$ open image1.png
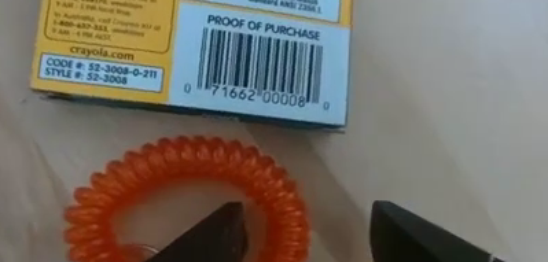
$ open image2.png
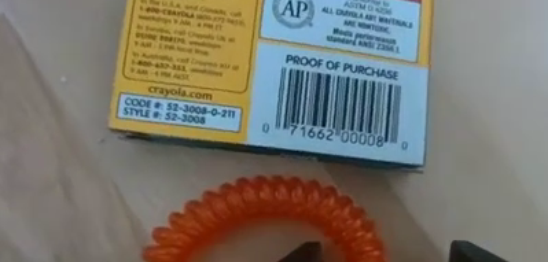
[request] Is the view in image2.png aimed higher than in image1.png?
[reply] yes
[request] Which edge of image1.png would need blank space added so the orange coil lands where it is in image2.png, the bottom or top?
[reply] top
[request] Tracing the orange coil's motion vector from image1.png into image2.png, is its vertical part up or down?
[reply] down
